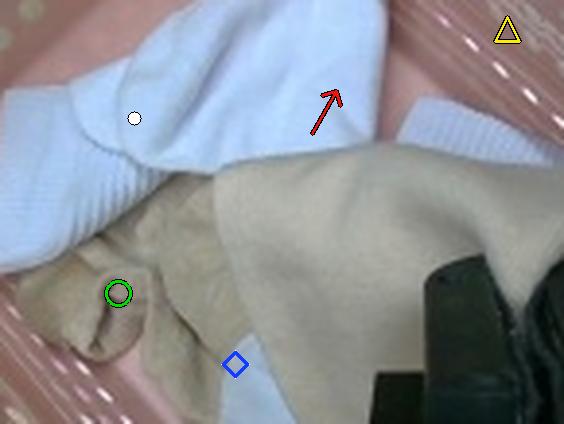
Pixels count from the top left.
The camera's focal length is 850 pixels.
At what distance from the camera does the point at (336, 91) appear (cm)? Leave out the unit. 28
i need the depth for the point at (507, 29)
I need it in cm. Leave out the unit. 27
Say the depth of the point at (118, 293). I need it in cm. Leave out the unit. 28
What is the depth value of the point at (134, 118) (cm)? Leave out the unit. 28
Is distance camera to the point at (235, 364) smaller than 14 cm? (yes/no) No.
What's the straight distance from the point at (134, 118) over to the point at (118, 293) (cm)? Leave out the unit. 6
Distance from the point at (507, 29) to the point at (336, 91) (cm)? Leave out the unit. 6
